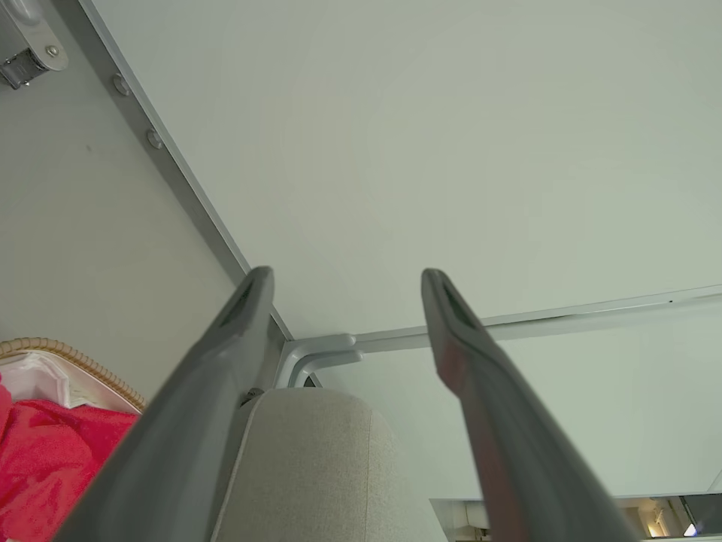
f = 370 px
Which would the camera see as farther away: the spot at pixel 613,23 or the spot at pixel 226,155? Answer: The spot at pixel 226,155.
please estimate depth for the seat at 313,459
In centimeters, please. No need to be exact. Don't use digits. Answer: Fifty-seven centimetres.
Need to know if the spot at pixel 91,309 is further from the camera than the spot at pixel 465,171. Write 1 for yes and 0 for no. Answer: 0
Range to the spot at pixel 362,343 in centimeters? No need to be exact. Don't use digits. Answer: Ninety-four centimetres.
